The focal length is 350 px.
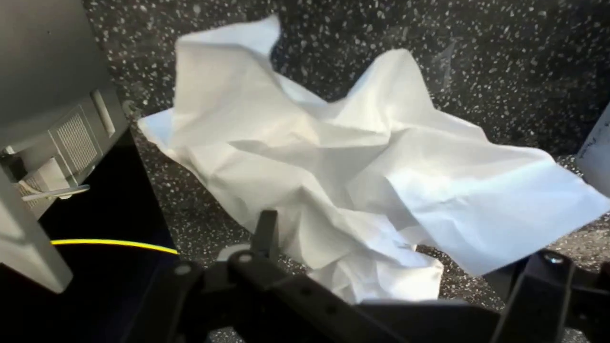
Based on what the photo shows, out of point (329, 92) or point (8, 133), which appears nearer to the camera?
point (329, 92)

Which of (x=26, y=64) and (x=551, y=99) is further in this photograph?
(x=26, y=64)

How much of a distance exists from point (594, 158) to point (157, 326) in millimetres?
213

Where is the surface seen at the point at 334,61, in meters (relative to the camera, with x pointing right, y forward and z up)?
(0.013, 0.167, 0.054)

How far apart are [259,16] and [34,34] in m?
0.581

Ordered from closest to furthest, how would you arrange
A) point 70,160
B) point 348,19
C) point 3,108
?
point 348,19 → point 3,108 → point 70,160

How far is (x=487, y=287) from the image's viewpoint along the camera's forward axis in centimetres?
27.4

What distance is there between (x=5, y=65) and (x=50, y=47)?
103 mm

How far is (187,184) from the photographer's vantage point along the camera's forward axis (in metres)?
0.211

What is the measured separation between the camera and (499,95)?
17.8 centimetres

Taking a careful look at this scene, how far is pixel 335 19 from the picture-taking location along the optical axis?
156mm

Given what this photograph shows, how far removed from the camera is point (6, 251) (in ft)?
0.485

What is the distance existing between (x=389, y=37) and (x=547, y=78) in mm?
83

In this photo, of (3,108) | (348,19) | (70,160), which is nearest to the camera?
(348,19)

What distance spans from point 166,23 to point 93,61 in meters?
0.660

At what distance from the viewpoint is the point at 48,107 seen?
0.568 metres

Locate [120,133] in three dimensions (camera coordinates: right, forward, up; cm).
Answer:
(-41.2, 77.3, 8.9)

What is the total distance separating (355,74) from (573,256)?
215 mm

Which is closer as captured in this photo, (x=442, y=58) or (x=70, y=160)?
(x=442, y=58)

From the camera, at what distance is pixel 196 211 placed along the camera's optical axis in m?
0.225

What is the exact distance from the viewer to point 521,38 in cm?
16.1

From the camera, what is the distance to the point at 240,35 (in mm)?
153

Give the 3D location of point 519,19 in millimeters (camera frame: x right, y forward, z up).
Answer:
(95, 157, 69)
